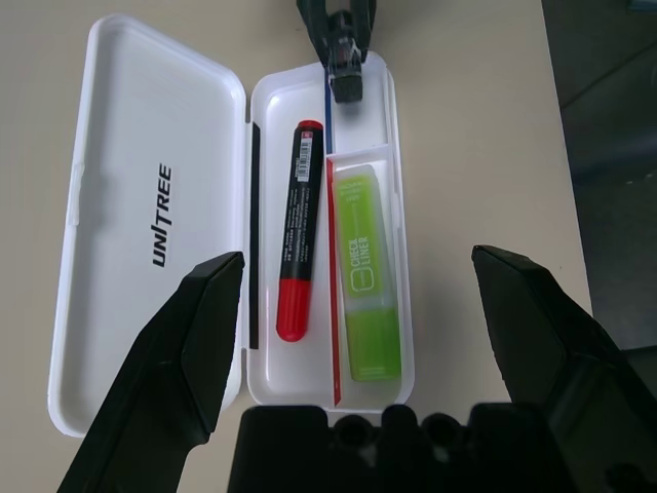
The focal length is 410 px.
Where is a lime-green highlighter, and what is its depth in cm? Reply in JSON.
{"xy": [368, 288], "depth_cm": 21.3}
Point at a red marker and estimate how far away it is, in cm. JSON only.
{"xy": [295, 282], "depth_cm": 21.8}
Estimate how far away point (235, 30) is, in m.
0.291
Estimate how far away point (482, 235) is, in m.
0.206
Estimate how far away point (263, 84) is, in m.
0.257
